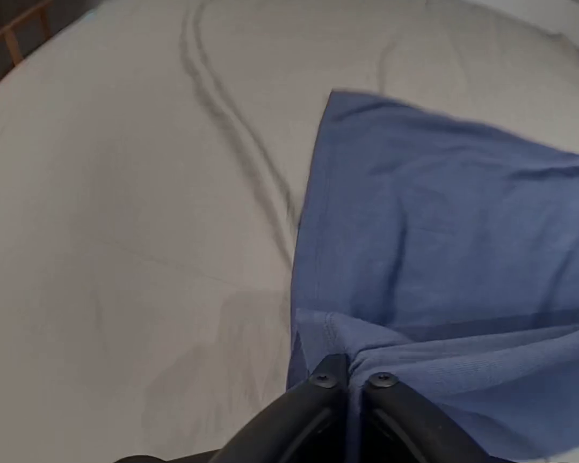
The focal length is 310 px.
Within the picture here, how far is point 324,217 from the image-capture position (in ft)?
0.802

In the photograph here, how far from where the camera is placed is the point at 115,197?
0.867ft

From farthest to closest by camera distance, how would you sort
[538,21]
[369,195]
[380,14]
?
1. [538,21]
2. [380,14]
3. [369,195]

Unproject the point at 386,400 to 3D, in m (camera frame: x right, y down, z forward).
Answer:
(0.024, 0.047, 0.073)

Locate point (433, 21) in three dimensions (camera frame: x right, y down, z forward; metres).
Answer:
(0.315, -0.505, 0.551)

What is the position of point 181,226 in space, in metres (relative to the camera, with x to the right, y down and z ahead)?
(-0.090, -0.004, 0.245)

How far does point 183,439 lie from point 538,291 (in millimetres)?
289

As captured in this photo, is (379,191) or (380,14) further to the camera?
(380,14)

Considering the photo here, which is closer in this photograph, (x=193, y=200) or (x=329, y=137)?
(x=193, y=200)

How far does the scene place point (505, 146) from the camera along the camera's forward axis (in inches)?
11.61

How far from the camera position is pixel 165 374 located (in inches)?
7.19

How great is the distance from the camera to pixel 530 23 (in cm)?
75.5

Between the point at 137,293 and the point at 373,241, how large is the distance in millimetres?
184

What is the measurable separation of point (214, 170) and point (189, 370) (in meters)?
0.172

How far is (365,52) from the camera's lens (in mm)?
418

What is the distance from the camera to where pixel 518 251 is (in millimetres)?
216

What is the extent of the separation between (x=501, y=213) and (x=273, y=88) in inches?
11.71

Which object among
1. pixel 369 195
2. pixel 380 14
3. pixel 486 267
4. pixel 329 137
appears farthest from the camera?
pixel 380 14

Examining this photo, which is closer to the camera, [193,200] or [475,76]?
[193,200]

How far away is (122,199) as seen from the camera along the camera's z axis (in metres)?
0.262

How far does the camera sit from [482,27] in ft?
1.921

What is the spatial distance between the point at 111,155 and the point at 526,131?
526 mm
